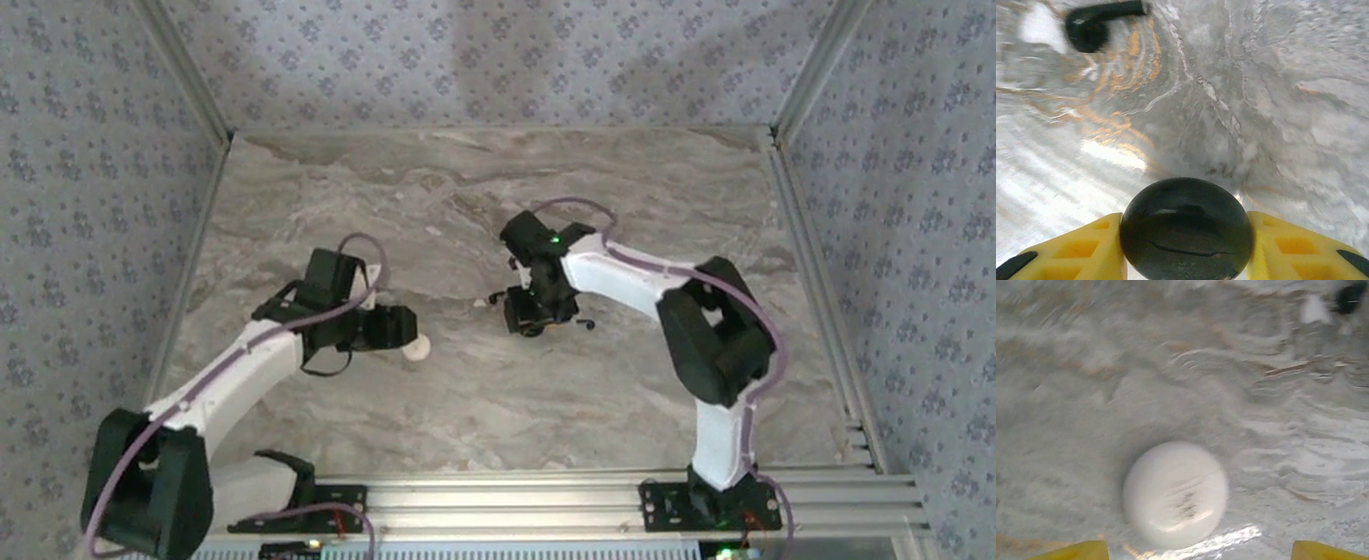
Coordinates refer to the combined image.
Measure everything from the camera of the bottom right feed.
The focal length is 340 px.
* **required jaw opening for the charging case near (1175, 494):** 5 centimetres
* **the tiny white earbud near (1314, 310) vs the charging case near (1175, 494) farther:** The tiny white earbud
